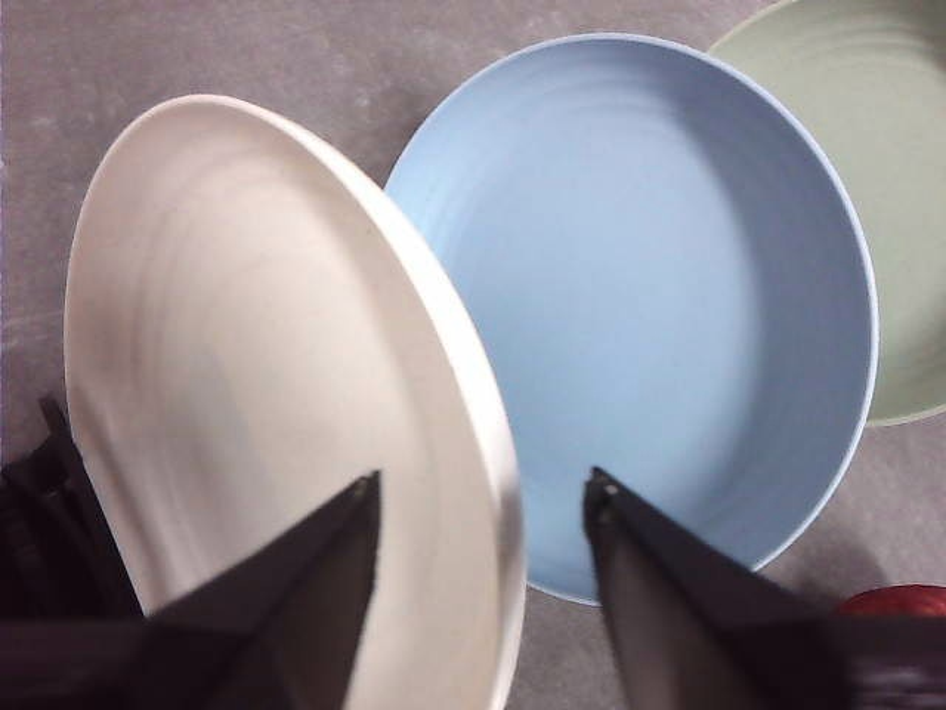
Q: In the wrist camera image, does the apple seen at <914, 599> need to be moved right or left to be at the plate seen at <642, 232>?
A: left
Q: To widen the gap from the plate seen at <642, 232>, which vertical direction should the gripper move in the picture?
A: down
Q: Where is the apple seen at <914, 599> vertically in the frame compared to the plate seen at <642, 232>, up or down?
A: down
